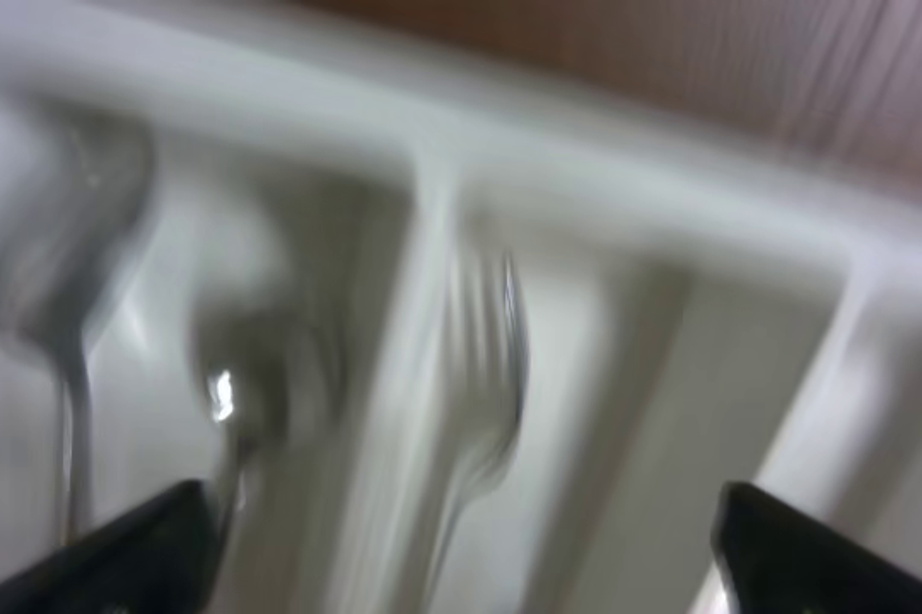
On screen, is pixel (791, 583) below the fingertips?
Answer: Yes.
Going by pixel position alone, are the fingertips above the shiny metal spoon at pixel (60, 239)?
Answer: No.
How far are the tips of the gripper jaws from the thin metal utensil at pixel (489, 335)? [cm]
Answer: The fingertips are 8.6 cm from the thin metal utensil at pixel (489, 335).
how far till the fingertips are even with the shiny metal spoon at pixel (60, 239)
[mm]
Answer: That'd be 71 mm.
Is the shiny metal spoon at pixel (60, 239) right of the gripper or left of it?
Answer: The answer is left.
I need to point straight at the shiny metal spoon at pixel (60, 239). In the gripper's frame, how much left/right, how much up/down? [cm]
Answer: The in-plane displacement from the gripper axis to the shiny metal spoon at pixel (60, 239) amounts to 10.9 cm left and 2.5 cm up.
